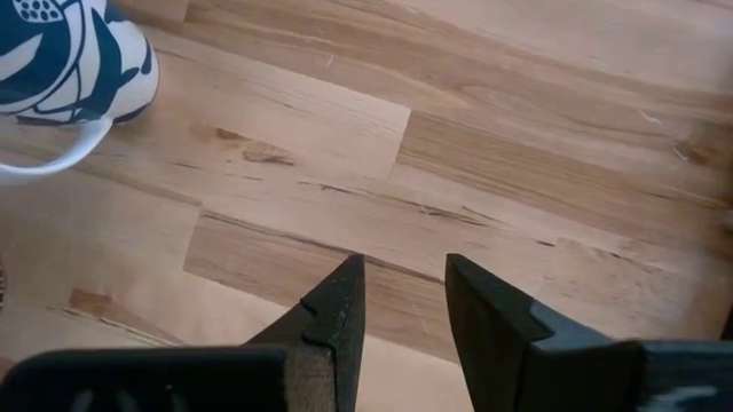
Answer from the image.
* **Wrist image vertical direction from the gripper axis for the white handle:** up
* **distance, fingertips to the blue-patterned mug (inches):** 6
* **side shift to align with the white handle (inches):** 6 to the left
